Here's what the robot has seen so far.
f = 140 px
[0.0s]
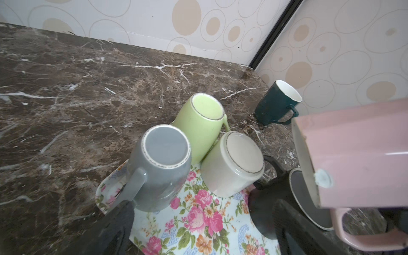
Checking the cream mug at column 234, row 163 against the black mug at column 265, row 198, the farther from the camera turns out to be the black mug.
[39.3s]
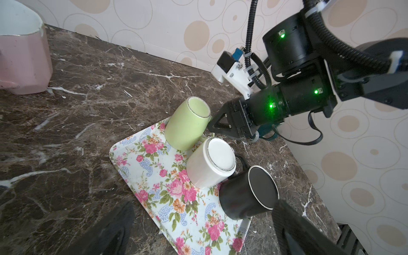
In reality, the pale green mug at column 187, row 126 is 8 cm wide.
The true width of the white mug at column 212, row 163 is 11 cm.
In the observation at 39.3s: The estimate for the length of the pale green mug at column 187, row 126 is 12 cm.
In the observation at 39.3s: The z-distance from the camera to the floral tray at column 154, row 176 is 28 cm.
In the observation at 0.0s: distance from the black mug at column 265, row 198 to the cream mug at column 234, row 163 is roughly 9 cm
